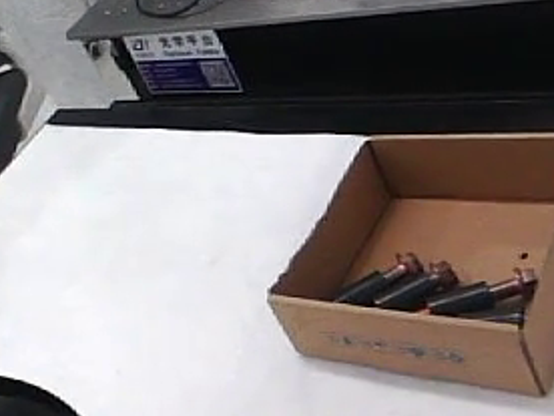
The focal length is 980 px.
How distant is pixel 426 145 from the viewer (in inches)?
24.67

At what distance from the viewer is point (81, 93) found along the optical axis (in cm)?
113.5

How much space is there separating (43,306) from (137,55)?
12.01 inches

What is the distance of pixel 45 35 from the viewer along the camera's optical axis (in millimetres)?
1113

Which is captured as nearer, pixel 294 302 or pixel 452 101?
pixel 294 302

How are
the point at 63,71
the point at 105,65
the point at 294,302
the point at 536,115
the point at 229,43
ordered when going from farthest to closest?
the point at 63,71
the point at 105,65
the point at 229,43
the point at 536,115
the point at 294,302

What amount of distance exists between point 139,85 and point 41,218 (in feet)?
0.658

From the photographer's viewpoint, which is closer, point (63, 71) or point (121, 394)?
point (121, 394)

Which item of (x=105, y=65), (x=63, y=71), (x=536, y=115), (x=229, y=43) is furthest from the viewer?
(x=63, y=71)

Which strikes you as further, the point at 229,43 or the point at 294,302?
the point at 229,43

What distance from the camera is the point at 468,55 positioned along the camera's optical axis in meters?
0.755

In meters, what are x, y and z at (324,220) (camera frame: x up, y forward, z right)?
(-0.007, 0.609, 0.028)

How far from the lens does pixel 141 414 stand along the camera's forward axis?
614 millimetres

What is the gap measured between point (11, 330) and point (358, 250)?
11.03 inches

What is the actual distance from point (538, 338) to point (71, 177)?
48.7 cm

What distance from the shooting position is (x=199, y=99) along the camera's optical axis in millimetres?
925

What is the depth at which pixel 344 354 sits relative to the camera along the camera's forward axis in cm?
57.7

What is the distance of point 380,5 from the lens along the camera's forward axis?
0.770m

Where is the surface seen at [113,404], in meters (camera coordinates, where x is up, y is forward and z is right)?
(-0.128, 0.630, -0.106)

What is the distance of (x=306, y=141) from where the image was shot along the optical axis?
2.522 ft

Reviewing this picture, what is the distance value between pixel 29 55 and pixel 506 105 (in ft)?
2.066

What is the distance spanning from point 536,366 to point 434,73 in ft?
1.079

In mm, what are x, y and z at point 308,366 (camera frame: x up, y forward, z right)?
(-95, 592, 18)
